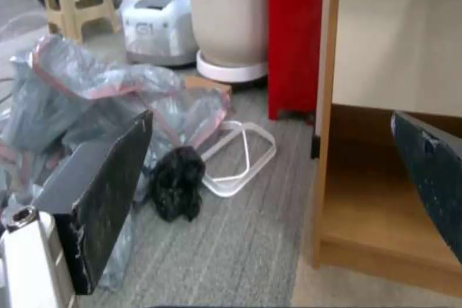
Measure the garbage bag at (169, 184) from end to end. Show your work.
Actual size: about 11.7 cm
Endpoints: (150, 184), (200, 184)
Apparent size = 200 - 150 = 50 px
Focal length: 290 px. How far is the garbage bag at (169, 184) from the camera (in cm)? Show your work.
Depth = focal length * actual size / apparent size = 290 * 11.7 / 50 = 67.9 cm
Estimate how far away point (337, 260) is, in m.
0.562
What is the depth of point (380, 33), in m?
0.390
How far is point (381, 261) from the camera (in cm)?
52.8
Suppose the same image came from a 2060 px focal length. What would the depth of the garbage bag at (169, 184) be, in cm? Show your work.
Depth = focal length * actual size / apparent size = 2060 * 11.7 / 50 = 482.0 cm
